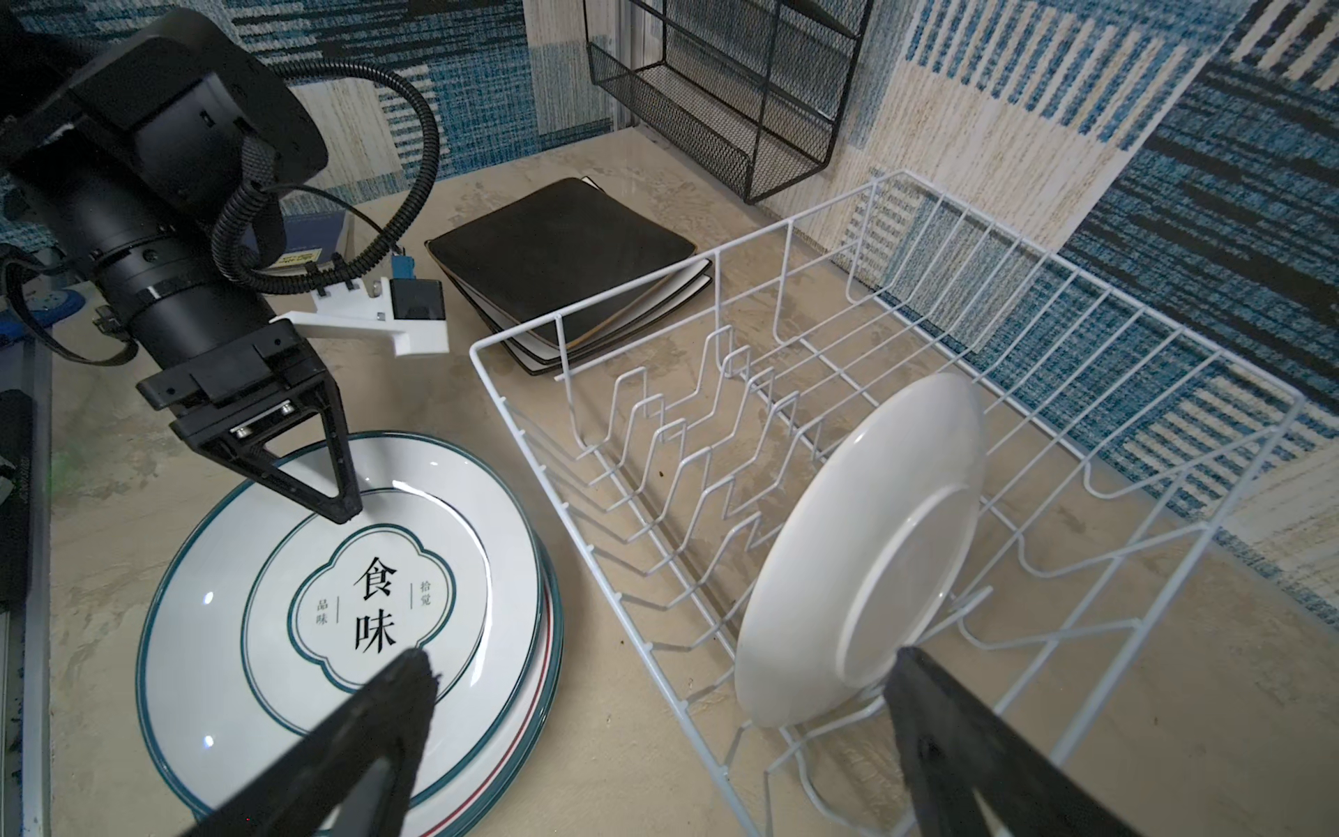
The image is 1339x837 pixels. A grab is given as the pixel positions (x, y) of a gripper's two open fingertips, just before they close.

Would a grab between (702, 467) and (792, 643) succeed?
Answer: No

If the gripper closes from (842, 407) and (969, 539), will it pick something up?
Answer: Yes

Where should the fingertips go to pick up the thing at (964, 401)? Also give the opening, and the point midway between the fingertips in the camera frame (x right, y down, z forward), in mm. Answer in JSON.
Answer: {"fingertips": [[848, 428], [1011, 557]], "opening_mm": 80, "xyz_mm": [117, 31, 211]}

